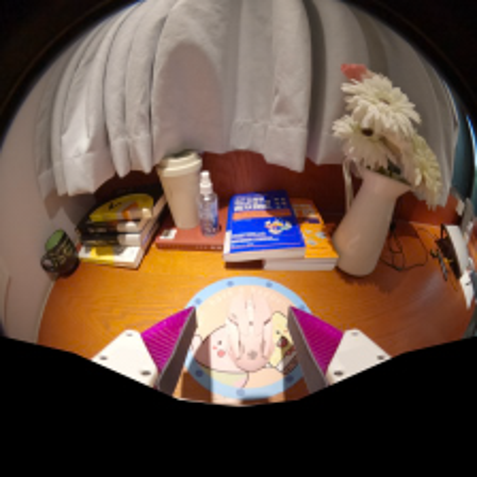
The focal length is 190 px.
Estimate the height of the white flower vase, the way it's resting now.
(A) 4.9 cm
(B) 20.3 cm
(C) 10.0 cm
B
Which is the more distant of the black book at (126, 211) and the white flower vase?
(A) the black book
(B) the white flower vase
A
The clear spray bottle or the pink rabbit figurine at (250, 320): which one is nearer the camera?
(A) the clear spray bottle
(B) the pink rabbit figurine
B
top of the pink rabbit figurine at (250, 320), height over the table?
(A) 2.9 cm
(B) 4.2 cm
B
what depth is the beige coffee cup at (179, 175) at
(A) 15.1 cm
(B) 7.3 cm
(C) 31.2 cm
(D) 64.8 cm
C
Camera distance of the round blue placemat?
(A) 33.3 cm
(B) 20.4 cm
B
